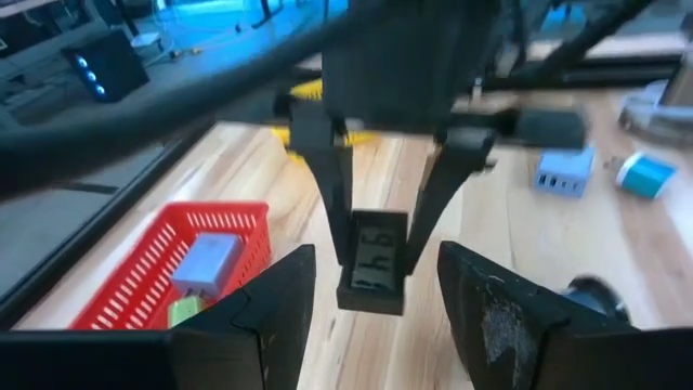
The orange basket seen at (128,304) stays put; if you carried the blue plug block seen at (564,169) there, would you move it right or left across the image?
Left
Relative to the photo, should the orange basket seen at (128,304) be pushed down or up so it arrives at the blue plug block seen at (564,169)?
Up
Would a 6cm advance along the gripper axis move the fingertips beyond the level of the orange basket seen at (128,304)? (yes/no)
No
